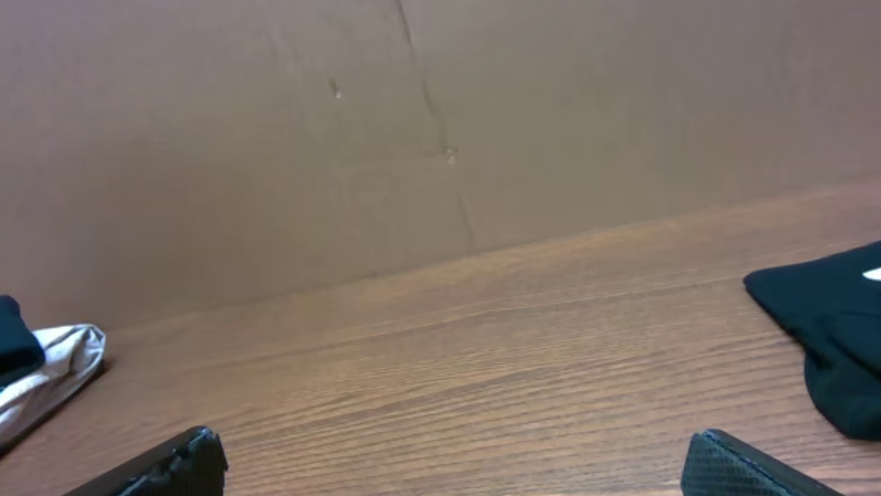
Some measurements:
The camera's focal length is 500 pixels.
Distance from the claw tips to the black cloth at [866, 325] is estimated at 0.350 m.
